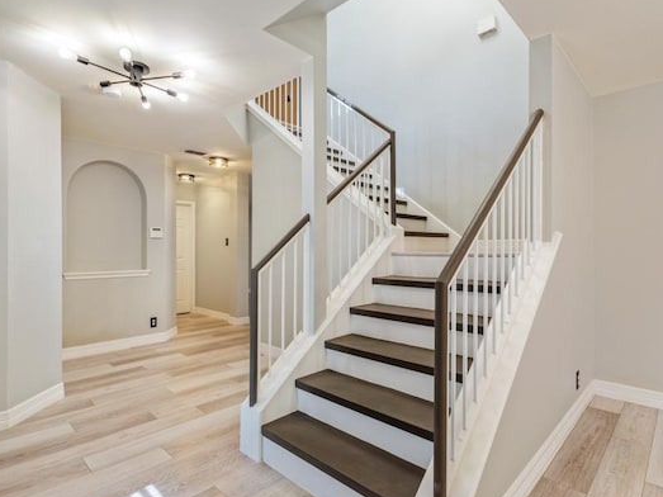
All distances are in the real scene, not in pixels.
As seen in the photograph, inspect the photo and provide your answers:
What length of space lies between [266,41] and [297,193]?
170 cm

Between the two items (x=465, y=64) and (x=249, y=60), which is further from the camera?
(x=465, y=64)

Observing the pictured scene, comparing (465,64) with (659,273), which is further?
(465,64)

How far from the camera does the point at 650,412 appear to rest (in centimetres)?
277

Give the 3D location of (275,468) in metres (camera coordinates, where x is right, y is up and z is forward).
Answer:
(-0.31, -1.21, 2.07)

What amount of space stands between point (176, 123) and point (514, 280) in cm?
339

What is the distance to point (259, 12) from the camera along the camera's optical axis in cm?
210

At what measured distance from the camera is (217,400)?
3.03 metres

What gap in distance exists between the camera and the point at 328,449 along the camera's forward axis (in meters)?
1.91

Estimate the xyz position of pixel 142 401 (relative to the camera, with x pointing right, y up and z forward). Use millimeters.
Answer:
(-1507, -1219, 3008)

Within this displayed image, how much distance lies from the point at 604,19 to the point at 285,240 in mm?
2151

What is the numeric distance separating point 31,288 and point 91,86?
1602 millimetres

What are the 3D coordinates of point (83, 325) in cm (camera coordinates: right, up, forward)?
(-281, -87, 427)

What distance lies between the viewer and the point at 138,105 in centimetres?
334

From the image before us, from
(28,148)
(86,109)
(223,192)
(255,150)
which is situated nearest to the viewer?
(28,148)

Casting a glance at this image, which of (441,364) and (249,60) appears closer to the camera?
(441,364)

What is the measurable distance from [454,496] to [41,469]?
221 cm

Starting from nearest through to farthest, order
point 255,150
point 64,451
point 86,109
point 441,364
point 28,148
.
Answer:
point 441,364, point 64,451, point 28,148, point 86,109, point 255,150

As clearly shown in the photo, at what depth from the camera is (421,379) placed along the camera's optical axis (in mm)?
2045

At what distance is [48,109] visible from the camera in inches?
118

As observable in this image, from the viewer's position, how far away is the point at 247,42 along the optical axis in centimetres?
241

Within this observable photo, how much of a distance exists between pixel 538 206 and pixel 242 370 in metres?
2.95

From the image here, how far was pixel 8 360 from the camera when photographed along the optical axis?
2.63 m
